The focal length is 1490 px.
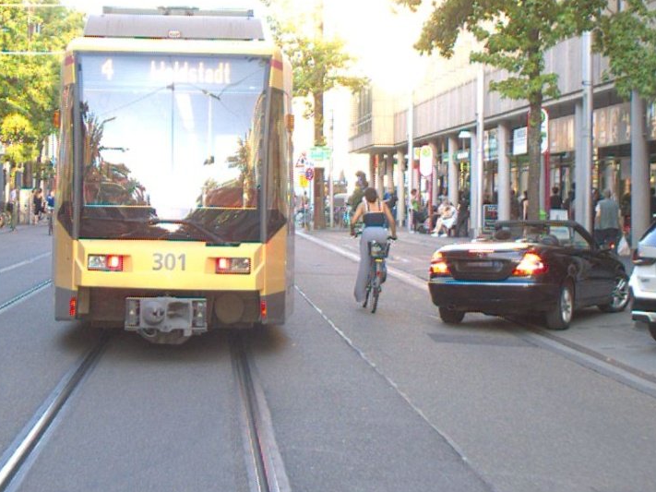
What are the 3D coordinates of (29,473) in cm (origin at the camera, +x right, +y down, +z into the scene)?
(-166, 121, 825)

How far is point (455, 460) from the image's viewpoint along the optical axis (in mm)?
9029

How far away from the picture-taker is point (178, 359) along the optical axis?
1393 cm

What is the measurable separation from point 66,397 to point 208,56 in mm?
4126

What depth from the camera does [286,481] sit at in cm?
810

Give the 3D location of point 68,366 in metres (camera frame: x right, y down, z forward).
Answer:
(-2.36, 1.04, 13.47)

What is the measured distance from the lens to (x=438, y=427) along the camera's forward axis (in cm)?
1036

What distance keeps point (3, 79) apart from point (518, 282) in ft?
133

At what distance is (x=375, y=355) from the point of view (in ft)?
49.6

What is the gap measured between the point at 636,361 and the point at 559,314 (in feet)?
11.5

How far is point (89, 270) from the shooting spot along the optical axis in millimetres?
13677

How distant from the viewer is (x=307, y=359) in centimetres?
1432

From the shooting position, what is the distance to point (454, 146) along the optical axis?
2326 inches

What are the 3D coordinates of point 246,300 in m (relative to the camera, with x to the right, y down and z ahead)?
(-0.80, 0.51, 14.65)

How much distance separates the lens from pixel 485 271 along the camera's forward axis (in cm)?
1908
